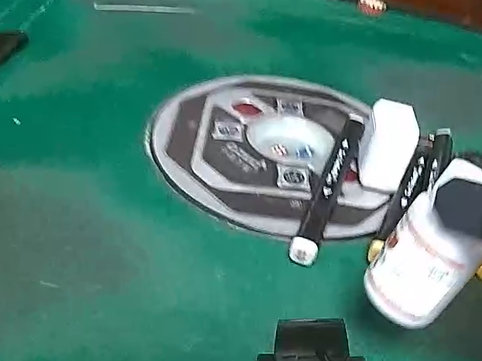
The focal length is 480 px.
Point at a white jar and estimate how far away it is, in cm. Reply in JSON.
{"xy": [423, 264], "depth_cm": 17.6}
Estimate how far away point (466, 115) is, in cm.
42.9
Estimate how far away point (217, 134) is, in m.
0.31
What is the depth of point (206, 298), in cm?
21.6
